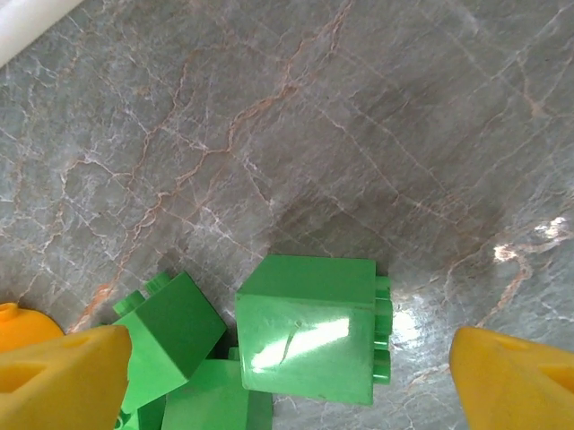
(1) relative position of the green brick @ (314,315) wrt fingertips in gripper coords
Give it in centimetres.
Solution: Looks like 0.6 cm right, 0.6 cm up and 0.4 cm forward.
